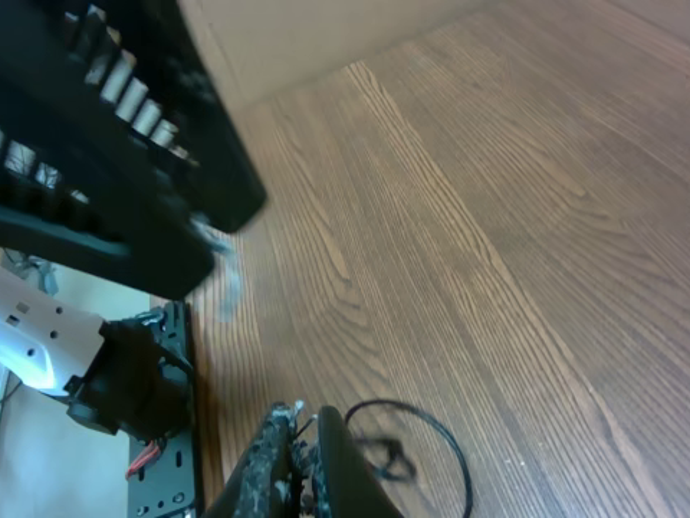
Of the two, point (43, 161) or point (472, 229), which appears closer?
point (43, 161)

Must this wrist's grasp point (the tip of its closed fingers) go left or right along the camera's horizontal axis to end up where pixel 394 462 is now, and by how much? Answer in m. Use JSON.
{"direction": "right", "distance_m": 0.050}

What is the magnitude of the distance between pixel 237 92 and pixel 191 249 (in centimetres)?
83.4

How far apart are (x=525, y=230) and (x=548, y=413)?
20.7 cm

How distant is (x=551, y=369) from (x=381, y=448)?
171 millimetres

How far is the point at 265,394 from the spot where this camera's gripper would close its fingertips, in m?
0.419

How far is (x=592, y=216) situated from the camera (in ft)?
1.727

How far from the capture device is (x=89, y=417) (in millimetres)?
368

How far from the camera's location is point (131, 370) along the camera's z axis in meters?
0.375

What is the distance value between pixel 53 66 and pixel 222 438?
47.3cm

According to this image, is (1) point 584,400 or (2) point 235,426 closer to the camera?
(1) point 584,400

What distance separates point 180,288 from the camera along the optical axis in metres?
0.089

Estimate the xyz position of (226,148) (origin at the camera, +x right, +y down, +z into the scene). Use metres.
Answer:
(-0.023, -0.021, 0.089)

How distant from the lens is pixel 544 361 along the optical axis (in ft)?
1.453

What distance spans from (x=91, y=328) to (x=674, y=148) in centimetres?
63.6

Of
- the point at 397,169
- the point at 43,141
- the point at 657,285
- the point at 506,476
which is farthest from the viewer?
the point at 397,169

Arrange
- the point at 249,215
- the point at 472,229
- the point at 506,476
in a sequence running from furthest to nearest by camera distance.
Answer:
the point at 472,229 > the point at 506,476 > the point at 249,215

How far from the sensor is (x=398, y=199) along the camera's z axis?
2.023ft

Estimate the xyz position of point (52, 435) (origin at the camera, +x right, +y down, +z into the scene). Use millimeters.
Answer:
(-978, 589, 1486)

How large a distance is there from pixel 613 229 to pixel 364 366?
30.0cm

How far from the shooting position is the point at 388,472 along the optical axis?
1.364ft

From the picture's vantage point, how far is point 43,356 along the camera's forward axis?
0.327m

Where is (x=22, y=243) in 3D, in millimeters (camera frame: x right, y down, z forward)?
(-61, -3, 84)

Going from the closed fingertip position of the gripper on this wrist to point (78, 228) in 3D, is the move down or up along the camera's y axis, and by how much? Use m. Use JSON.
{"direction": "up", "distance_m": 0.040}

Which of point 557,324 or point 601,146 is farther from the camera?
point 601,146

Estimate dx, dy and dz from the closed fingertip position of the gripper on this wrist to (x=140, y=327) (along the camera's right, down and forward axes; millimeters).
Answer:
(-174, 26, 305)

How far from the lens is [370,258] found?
569mm
